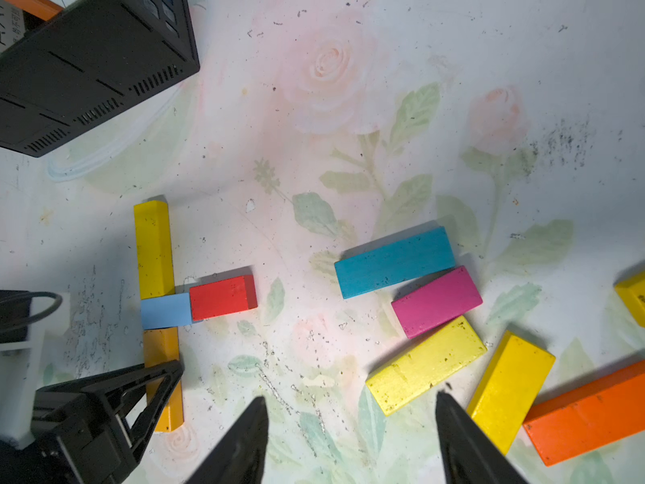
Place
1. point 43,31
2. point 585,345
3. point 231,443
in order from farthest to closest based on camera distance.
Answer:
1. point 43,31
2. point 585,345
3. point 231,443

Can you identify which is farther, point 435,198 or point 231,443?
point 435,198

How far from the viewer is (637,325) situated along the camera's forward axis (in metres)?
0.164

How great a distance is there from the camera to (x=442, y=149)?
0.212 metres

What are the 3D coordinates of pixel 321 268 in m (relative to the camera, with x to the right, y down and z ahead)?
(0.000, 0.022, 0.240)

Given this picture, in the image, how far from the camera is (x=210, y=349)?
27.3 cm

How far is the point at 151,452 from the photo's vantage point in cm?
29.0

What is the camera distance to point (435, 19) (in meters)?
0.220

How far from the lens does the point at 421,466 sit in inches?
8.00

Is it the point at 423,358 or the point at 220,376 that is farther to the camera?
the point at 220,376

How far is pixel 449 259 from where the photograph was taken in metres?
0.193

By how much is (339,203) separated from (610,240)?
0.196 meters

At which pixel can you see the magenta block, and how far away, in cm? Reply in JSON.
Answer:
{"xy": [437, 301], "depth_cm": 19.4}

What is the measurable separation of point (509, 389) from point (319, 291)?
0.156 meters

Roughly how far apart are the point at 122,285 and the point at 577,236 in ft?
1.399

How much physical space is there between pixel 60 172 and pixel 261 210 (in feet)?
0.936

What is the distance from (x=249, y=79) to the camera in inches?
10.91

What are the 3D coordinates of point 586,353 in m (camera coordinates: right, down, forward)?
(0.183, 0.072, 0.172)
